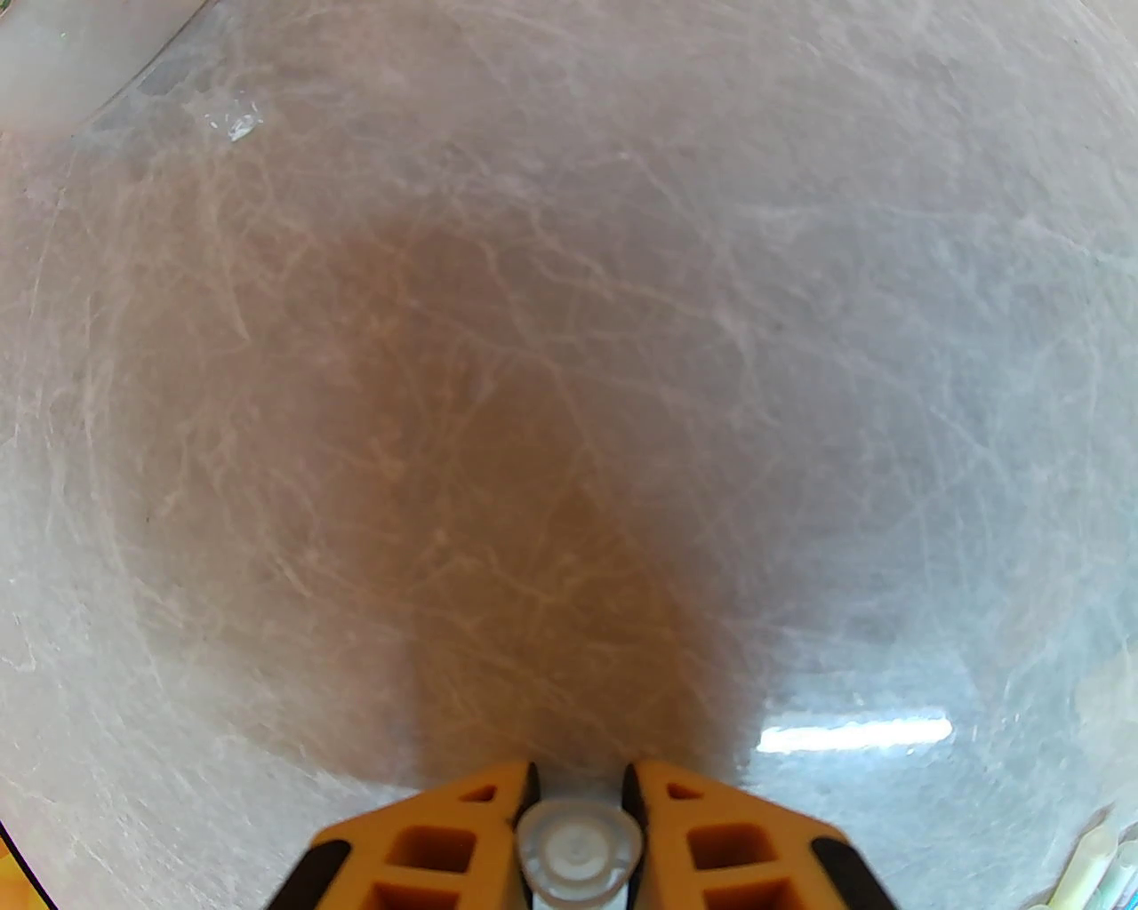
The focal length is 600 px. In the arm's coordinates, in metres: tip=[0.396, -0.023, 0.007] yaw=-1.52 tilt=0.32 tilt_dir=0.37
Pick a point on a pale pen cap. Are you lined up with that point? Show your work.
Pale pen cap: pixel (577, 844)
Spot straight below the gripper: (536, 754)
Gap right in the image ≈ 0.007 m
Gap up in the image ≈ 0.004 m
Image right, in the arm's axes = (cos(yaw), sin(yaw)) = (cos(-1.52), sin(-1.52)) = (0.051, -0.999)
Image up, in the arm's axes = (-sin(yaw), cos(yaw)) = (0.999, 0.051)
Move = gap right × image right + gap up × image up = 0.007 × (0.051, -0.999) + 0.004 × (0.999, 0.051) = (0.004, -0.007) m
Target = tip + move = (0.396, -0.023) + (0.004, -0.007) = (0.400, -0.030) m
Length of the move = √(0.004² + (-0.007)²) = 0.008 m
Lined up (within 0.02 m)? 0.008 < 0.02, so yes
